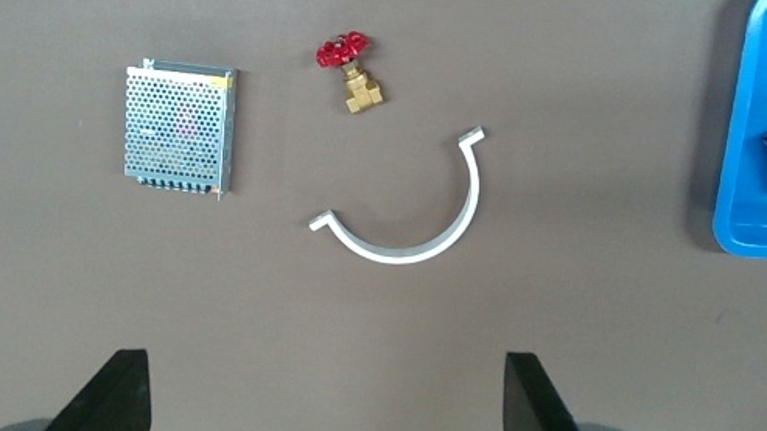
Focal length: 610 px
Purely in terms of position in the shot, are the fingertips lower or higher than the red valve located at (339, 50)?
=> lower
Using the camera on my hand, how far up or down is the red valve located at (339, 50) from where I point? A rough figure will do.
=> up: 127 mm
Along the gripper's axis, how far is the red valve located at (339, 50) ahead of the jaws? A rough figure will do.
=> 413 mm
